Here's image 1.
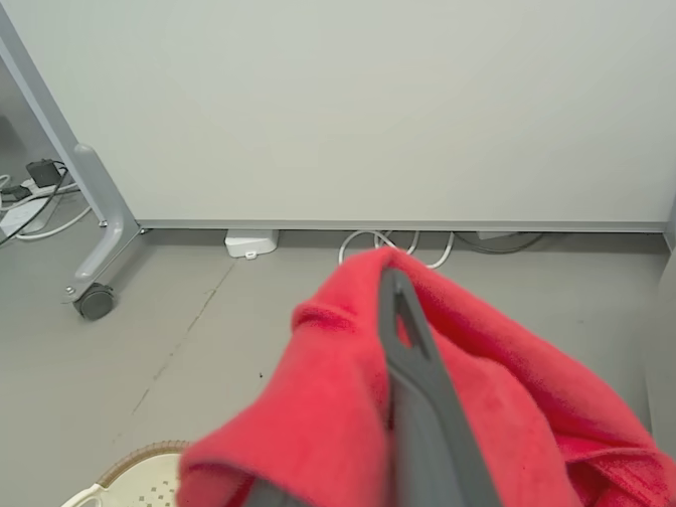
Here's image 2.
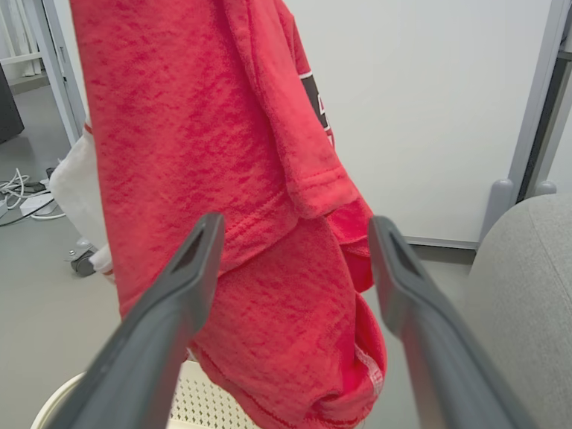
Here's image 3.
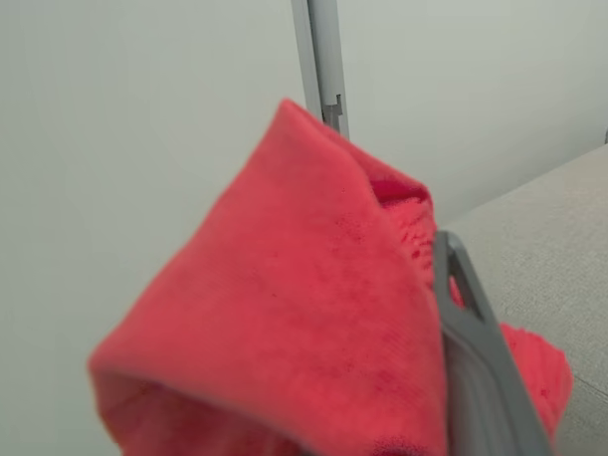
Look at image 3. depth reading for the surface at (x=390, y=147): 35.2 inches
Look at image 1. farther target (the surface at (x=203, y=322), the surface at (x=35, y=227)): The surface at (x=35, y=227)
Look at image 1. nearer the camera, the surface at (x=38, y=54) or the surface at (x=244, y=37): The surface at (x=244, y=37)
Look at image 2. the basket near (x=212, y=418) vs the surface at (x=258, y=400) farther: The basket near (x=212, y=418)
